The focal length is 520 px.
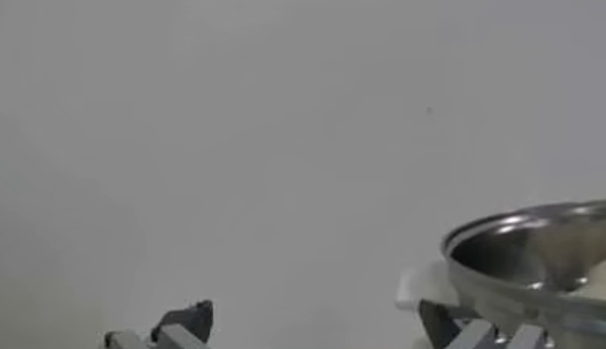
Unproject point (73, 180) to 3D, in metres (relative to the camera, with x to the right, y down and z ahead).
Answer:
(-0.326, 0.009, 0.724)

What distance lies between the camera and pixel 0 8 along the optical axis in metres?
0.718

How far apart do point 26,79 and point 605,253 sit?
0.740 metres

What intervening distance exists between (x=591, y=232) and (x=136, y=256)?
1.831 ft

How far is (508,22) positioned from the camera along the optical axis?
0.630 metres

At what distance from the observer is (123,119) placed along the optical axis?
0.707 meters

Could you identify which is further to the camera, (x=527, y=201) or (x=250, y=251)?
(x=250, y=251)

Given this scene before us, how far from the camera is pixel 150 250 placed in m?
0.717

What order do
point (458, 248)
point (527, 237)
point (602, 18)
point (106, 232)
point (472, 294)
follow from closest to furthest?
point (472, 294) < point (458, 248) < point (527, 237) < point (602, 18) < point (106, 232)

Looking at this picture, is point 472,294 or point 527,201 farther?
point 527,201

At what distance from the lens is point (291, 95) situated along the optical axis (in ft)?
2.209

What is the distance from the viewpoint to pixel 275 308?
2.299 feet

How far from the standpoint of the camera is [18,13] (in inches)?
28.15

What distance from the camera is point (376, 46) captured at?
0.654 meters

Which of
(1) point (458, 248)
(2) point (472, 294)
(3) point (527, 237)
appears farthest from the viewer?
(3) point (527, 237)

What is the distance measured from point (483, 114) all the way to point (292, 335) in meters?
0.380

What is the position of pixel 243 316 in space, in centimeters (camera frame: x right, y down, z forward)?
(-8.2, 19.6, 70.7)

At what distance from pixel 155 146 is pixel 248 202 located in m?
0.150

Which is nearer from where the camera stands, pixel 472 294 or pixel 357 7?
pixel 472 294

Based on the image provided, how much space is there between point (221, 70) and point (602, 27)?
464mm

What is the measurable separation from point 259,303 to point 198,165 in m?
0.206

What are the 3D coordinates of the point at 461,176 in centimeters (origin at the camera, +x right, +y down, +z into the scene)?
(19.8, 0.2, 65.4)

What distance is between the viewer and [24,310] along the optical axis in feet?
2.461
